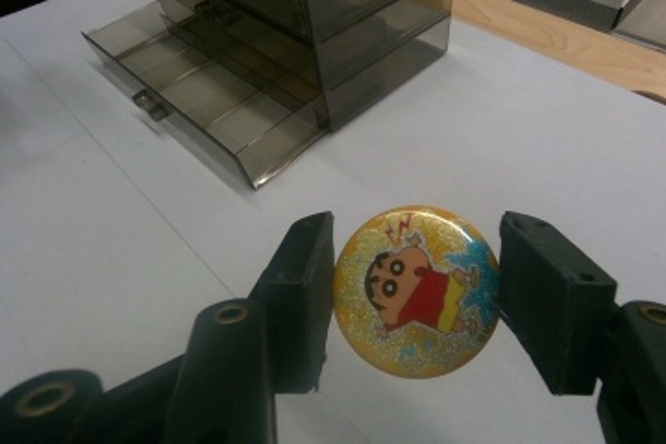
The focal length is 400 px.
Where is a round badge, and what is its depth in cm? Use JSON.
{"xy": [417, 272], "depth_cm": 8.6}
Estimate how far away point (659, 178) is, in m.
0.248
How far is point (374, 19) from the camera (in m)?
0.251
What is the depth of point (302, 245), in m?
0.085
